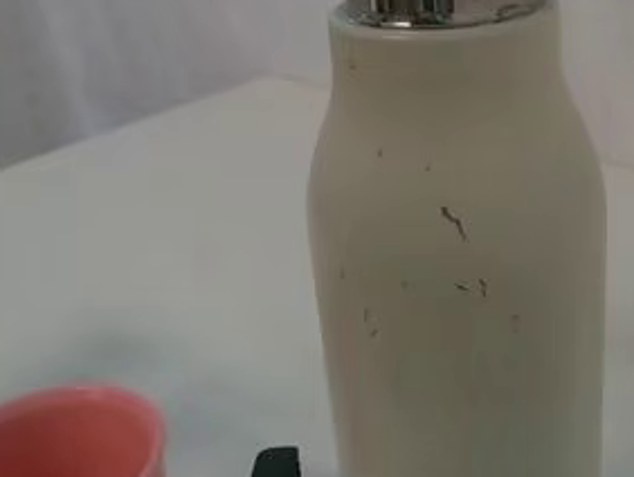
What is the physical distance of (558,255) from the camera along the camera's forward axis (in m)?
0.169

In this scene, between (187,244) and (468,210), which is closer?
(468,210)

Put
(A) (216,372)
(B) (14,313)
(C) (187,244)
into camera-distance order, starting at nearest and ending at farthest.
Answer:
(A) (216,372), (B) (14,313), (C) (187,244)

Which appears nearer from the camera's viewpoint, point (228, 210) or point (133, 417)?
point (133, 417)

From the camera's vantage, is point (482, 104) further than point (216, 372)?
No

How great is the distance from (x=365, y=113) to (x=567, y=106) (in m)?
0.041

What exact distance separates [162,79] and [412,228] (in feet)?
2.637

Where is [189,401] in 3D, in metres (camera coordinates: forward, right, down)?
(0.412, -0.055, 0.072)

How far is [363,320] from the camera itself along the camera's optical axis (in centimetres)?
18.3

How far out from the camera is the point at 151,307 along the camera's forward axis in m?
0.492

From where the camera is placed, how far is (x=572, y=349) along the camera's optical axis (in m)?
0.181

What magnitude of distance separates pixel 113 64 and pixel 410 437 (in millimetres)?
873

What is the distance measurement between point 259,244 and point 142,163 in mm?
185

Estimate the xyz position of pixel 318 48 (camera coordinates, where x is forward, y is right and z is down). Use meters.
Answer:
(0.739, 0.002, -0.159)

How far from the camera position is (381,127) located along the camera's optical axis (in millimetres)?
169

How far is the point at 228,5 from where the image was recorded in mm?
802

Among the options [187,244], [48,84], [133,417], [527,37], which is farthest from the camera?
[48,84]

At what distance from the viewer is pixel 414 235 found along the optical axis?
169 mm

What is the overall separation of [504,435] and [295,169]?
1.512 feet

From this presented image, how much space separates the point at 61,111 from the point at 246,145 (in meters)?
0.474

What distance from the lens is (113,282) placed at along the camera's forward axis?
0.521 m

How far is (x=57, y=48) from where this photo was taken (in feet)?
3.483

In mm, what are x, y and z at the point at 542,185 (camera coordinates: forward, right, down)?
(165, 43, -10)
